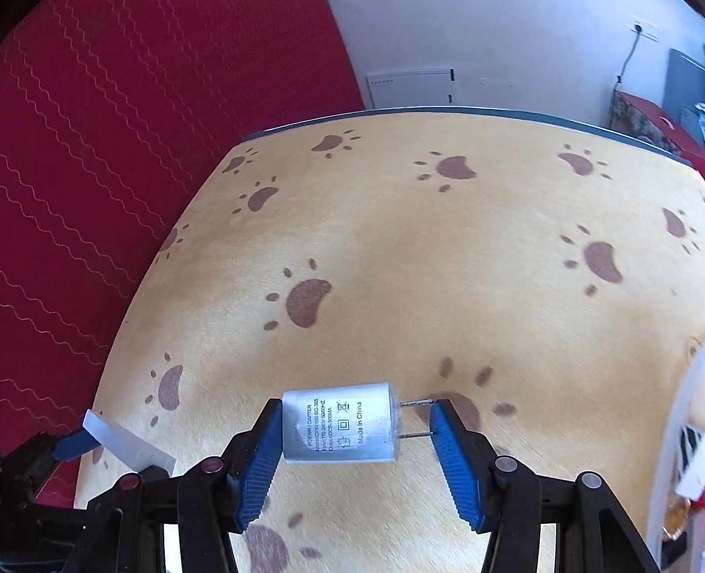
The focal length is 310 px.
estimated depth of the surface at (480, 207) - 24.6 centimetres
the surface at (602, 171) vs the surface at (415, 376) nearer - The surface at (415, 376)
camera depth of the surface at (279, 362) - 22.0 centimetres
